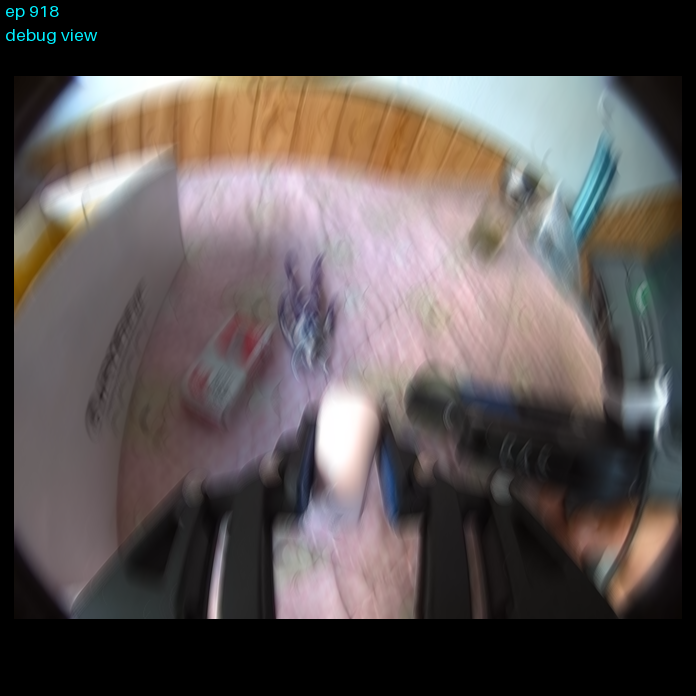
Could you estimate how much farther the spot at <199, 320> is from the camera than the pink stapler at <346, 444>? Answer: 10.4 centimeters.
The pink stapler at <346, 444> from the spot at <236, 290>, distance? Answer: 18.7 centimeters.
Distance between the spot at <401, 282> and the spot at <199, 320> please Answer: 21.2 centimeters.
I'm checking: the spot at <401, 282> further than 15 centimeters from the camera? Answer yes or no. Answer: Yes.
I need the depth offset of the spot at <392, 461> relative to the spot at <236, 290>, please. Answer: -13.5 centimeters.
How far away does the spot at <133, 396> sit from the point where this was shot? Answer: 13.9 centimeters.
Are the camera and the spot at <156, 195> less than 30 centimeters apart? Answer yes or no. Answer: Yes.
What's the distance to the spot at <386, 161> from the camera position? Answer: 47.9 centimeters.
